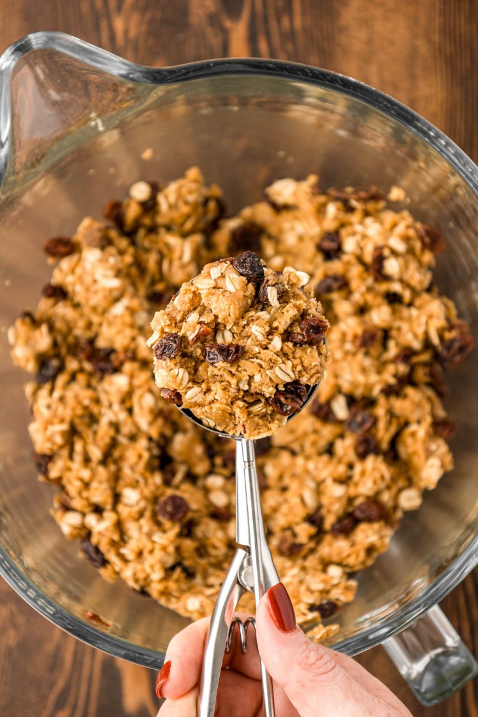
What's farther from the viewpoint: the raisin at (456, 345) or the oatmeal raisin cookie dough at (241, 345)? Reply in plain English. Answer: The raisin, by depth.
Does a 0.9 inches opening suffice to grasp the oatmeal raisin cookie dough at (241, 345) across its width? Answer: no
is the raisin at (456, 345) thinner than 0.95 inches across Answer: yes
